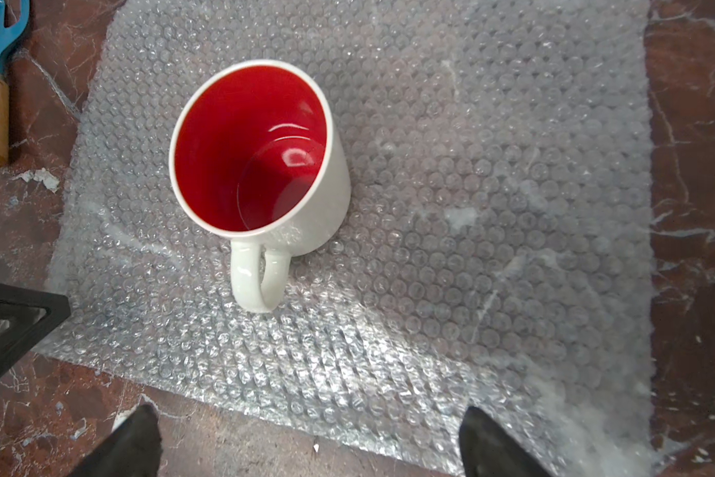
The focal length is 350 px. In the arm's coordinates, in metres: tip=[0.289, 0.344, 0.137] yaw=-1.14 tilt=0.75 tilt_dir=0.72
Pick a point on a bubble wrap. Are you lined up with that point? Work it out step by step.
Bubble wrap: at (473, 293)
Going straight down, the gripper lands at: (359, 364)
Error right in the image ~ 0.069 m
Error up in the image ~ 0.039 m
Image right, in the arm's axes = (cos(yaw), sin(yaw)) = (cos(-1.14), sin(-1.14)) = (0.418, -0.909)
Image up, in the arm's axes = (-sin(yaw), cos(yaw)) = (0.909, 0.418)
Move = error right * image right + error up * image up = 0.069 * (0.418, -0.909) + 0.039 * (0.909, 0.418) = (0.064, -0.046) m
Goal = tip + move = (0.289, 0.344) + (0.064, -0.046) = (0.353, 0.298) m
Distance to move = sqrt(0.064**2 + (-0.046)**2) = 0.079 m
Lined up (within 0.02 m)? 0.079 >= 0.02, so no
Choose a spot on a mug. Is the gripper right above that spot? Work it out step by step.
Mug: at (256, 153)
Going straight down, the gripper lands at: (359, 364)
Error right in the image ~ -0.059 m
Error up in the image ~ 0.120 m
Image right, in the arm's axes = (cos(yaw), sin(yaw)) = (cos(-1.14), sin(-1.14)) = (0.418, -0.909)
Image up, in the arm's axes = (-sin(yaw), cos(yaw)) = (0.909, 0.418)
Move = error right * image right + error up * image up = -0.059 * (0.418, -0.909) + 0.120 * (0.909, 0.418) = (0.084, 0.104) m
Goal = tip + move = (0.289, 0.344) + (0.084, 0.104) = (0.373, 0.448) m
Distance to move = sqrt(0.084**2 + 0.104**2) = 0.134 m
Lined up (within 0.02 m)? 0.134 >= 0.02, so no
